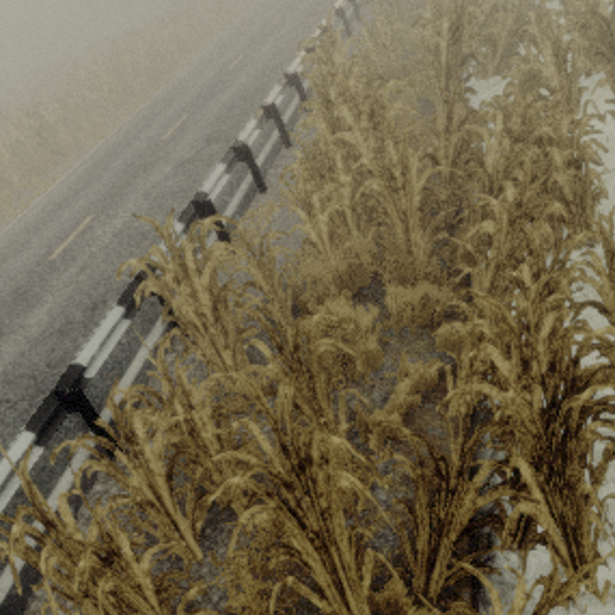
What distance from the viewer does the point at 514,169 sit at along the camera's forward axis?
302 inches

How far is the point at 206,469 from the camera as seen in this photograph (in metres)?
5.15

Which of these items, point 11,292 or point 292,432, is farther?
point 11,292

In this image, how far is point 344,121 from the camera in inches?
334

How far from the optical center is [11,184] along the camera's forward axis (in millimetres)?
20248

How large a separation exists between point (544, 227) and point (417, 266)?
4.78 feet

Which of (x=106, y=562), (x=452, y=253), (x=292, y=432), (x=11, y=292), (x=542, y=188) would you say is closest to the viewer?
(x=292, y=432)

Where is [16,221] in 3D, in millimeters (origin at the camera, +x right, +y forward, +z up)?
(-7225, 16361, 2135)

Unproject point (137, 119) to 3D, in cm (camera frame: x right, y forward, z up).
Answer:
(-543, 2119, 589)

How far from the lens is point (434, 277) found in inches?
287

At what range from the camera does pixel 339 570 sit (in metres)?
4.11

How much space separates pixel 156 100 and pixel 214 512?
19765 mm

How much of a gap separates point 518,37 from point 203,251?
8.63m

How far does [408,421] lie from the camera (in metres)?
5.79

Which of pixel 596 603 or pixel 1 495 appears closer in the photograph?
pixel 596 603

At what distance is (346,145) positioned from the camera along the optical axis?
8.74 m

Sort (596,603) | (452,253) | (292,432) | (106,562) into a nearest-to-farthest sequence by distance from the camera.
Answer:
(292,432) → (106,562) → (596,603) → (452,253)

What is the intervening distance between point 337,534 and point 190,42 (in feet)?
114

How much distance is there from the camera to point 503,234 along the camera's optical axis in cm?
648

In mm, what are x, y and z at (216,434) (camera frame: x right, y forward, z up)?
(-720, 5247, -972)

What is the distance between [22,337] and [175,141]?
800 cm

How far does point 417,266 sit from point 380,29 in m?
8.19
